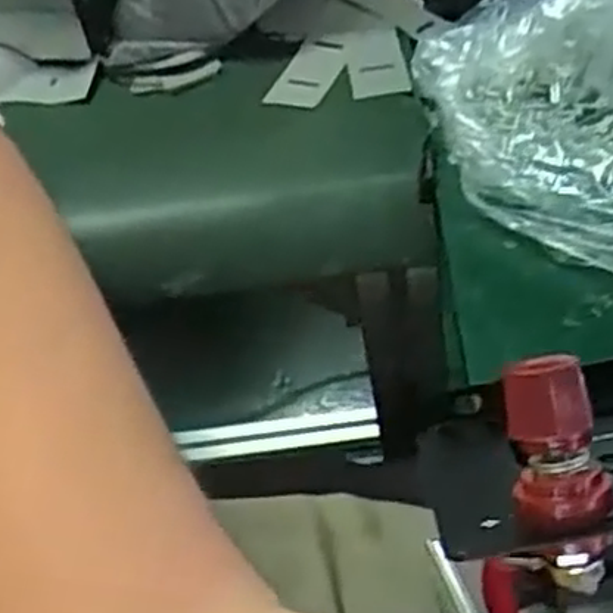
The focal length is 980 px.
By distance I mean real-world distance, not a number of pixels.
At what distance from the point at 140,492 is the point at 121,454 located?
0.013m

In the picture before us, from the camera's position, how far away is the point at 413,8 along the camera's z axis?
474mm

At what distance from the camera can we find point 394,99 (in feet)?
1.392

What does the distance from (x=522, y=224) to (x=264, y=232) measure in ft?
0.345

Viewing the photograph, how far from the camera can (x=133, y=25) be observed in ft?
1.536

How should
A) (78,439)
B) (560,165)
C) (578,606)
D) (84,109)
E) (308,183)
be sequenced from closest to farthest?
(78,439)
(578,606)
(560,165)
(308,183)
(84,109)

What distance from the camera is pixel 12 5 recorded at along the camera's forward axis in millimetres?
457

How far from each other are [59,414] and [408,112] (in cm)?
22.9

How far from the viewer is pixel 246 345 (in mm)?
478

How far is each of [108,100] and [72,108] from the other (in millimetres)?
16

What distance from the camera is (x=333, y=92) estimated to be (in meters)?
0.435

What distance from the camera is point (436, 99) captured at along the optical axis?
1.371 feet

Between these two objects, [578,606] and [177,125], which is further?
[177,125]

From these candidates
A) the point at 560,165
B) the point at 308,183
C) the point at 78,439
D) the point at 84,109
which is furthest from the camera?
the point at 84,109

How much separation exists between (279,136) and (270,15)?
0.071m

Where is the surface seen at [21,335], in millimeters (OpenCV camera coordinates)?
(-73, 8, 257)

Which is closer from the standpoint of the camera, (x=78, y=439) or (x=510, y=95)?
(x=78, y=439)

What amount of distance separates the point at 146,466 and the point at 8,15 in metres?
0.295

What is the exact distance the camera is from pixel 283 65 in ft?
1.460

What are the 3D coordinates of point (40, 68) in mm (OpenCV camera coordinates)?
(-124, -111, 476)

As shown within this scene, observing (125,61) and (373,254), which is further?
(125,61)

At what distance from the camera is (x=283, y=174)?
1.339 ft

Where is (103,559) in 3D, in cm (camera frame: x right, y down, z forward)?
(-4.5, 5.6, 22.0)
